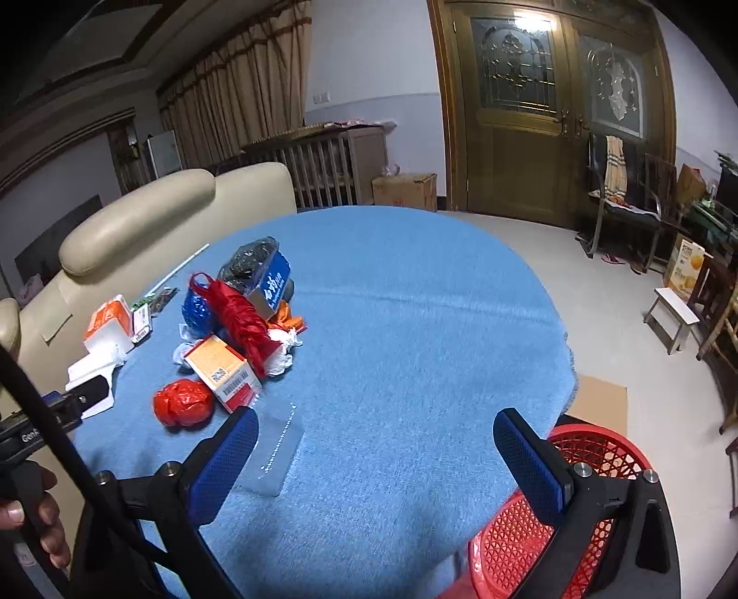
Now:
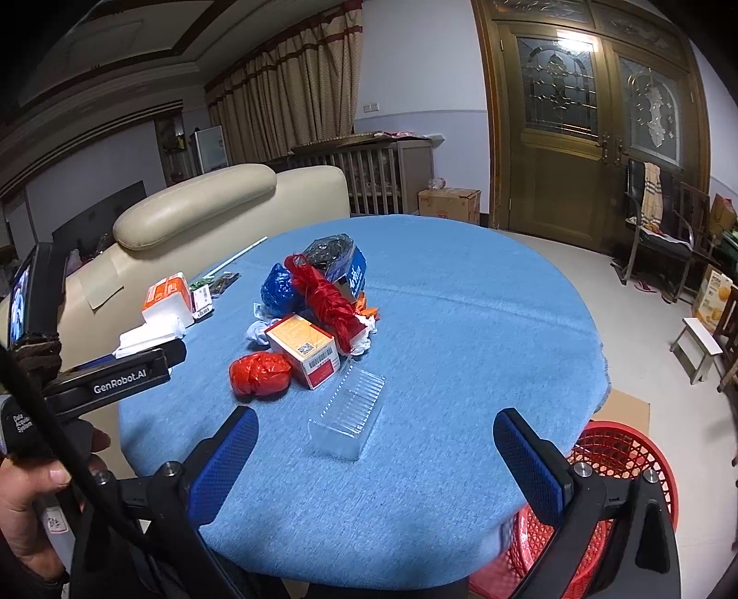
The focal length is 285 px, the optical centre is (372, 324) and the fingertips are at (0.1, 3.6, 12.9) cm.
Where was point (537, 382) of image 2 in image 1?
[485, 391]
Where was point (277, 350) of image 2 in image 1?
[196, 376]
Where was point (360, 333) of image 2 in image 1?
[277, 351]
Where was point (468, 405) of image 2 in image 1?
[401, 426]
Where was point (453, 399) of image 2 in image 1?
[383, 419]
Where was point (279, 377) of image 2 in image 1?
[196, 407]
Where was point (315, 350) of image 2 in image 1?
[227, 376]
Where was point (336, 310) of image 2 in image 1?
[246, 329]
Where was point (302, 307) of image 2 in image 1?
[219, 326]
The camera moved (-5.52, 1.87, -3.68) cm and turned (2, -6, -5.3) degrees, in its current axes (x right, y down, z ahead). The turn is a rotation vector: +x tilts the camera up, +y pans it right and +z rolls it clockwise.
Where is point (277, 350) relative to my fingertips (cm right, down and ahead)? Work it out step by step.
In image 1: (196, 376)
Lens distortion: too large to triangulate
Depth by eye ~ 31.2 cm
Right of the camera ~ -10.9 cm
Down from the camera ~ 2.9 cm
From the fingertips = (right, down, depth) - fingertips = (-10.9, 2.9, 31.2) - (0.1, 3.6, 12.9) = (-11.0, -0.7, 18.3) cm
Between the fingers? no
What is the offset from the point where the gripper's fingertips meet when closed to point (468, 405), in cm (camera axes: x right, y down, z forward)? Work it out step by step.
In image 1: (401, 426)
Lens distortion: too large to triangulate
Depth by eye ~ 26.0 cm
Right of the camera ~ 9.5 cm
Down from the camera ~ 7.9 cm
From the fingertips = (right, down, depth) - fingertips = (9.5, 7.9, 26.0) - (0.1, 3.6, 12.9) = (9.4, 4.3, 13.1) cm
Between the fingers? no
